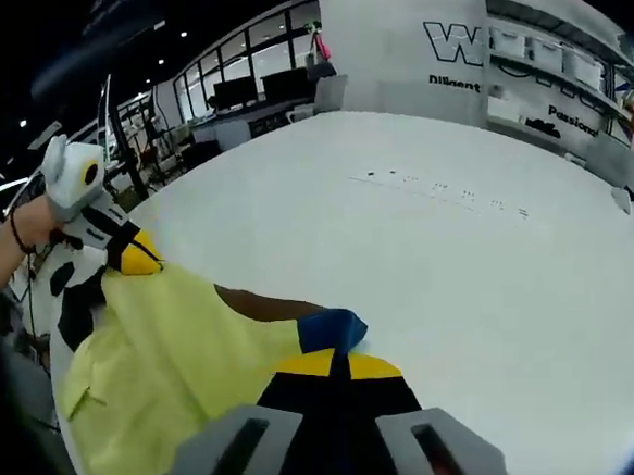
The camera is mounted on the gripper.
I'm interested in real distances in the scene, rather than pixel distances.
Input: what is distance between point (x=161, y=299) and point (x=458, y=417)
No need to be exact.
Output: It's about 26 cm.
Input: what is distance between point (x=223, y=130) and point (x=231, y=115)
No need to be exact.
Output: It's about 18 cm.
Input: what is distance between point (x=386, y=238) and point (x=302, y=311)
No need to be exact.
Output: It's about 11 cm.
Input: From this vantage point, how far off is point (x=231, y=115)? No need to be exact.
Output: The camera is 197 cm from point (x=231, y=115).
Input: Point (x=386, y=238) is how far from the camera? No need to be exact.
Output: Its depth is about 21 cm.
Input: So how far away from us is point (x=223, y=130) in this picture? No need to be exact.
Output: Roughly 199 cm.
